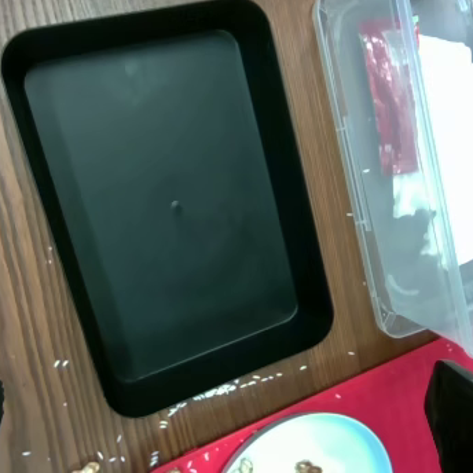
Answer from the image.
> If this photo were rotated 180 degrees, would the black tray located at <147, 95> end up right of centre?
yes
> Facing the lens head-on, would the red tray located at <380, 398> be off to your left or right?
left
